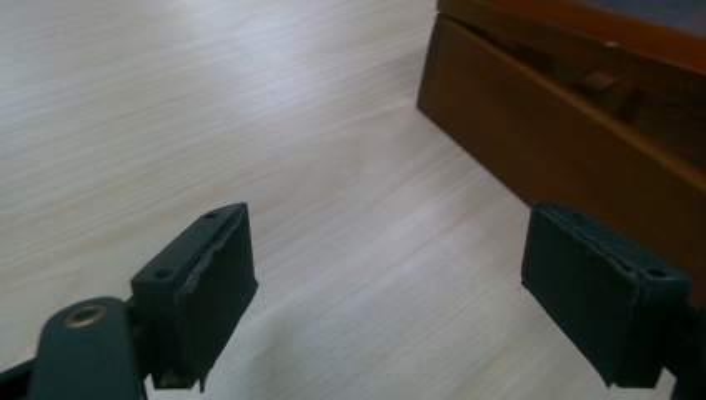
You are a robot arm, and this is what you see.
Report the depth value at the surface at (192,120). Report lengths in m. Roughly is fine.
0.18
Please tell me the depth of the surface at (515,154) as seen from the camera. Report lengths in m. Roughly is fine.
0.15
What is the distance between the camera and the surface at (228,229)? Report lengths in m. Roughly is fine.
0.08
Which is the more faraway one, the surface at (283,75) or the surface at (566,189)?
surface at (283,75)
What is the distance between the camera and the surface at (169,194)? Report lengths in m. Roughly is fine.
0.16
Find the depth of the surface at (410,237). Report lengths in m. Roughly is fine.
0.15
